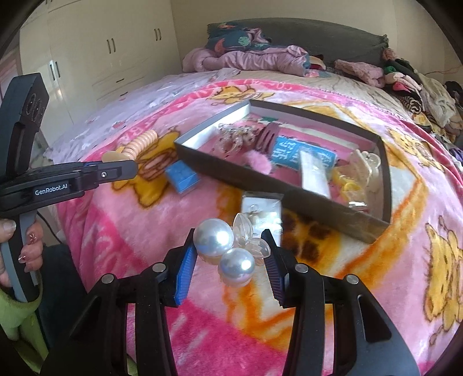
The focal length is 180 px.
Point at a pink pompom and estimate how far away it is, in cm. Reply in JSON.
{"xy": [256, 159], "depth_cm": 21.0}
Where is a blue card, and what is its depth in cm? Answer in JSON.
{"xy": [285, 154], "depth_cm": 26.3}
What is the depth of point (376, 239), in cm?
13.6
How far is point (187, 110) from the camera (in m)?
0.464
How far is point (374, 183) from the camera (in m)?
0.183
